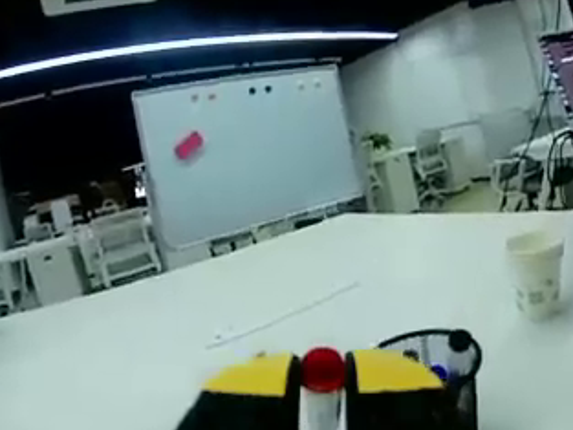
If the camera swivels sideways, in which direction, left or right, is the paper cup at column 546, row 251 lost before it is ever centred?

Left.

Photographed from the same distance, which would take up more pixels in the image, the whiteboard at column 273, row 160 or the paper cup at column 546, row 251?

The whiteboard.

Along a one-metre shelf, which could you line up fewer of, end to end: the paper cup at column 546, row 251 or the whiteboard at column 273, row 160?

The whiteboard.

Would pulling the pen holder at column 436, row 341 to the left bring it closer to the centre of the photo?

Yes.

